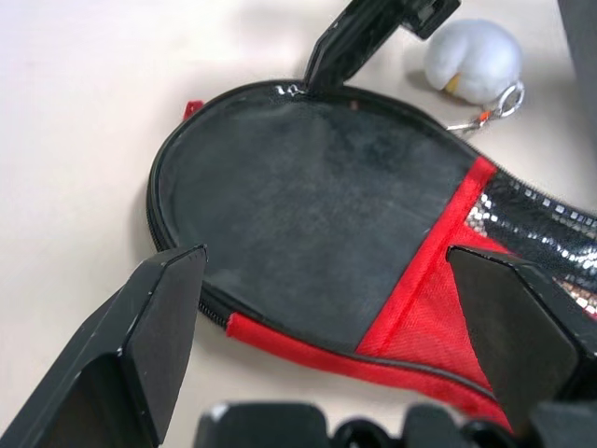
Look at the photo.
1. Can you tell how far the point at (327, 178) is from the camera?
21.7 cm.
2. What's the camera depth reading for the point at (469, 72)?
25.1 cm.
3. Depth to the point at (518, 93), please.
26.4 cm.
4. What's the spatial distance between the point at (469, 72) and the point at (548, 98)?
7.2 cm.
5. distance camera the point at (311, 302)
17.3 cm.
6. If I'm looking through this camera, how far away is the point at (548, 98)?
27.0 cm.
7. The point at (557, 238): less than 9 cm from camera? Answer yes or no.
No.
